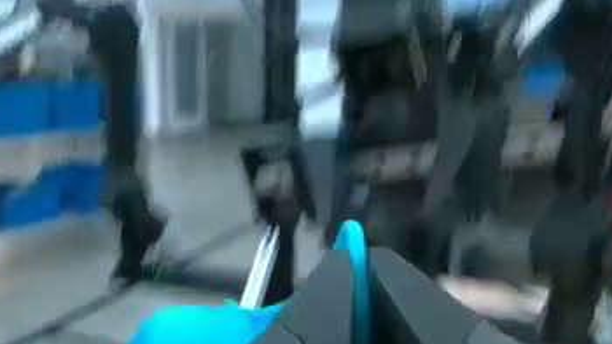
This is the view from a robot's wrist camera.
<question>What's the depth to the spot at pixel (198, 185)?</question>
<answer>15.7 feet.</answer>
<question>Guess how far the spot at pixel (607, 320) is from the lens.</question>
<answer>2.0 feet.</answer>
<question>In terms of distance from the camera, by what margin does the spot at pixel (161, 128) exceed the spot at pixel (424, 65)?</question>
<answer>15.9 feet.</answer>
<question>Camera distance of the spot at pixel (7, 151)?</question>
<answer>10.6 feet.</answer>
